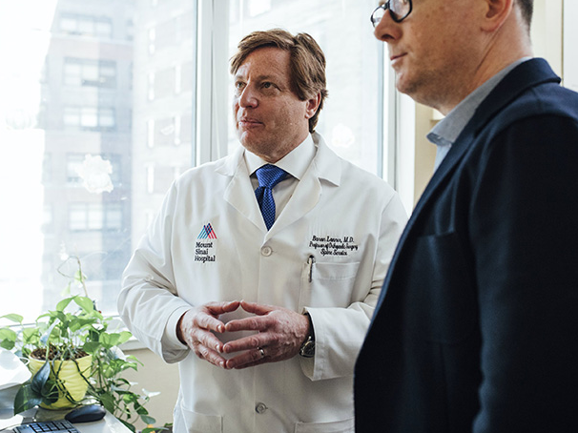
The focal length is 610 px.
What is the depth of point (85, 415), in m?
1.470
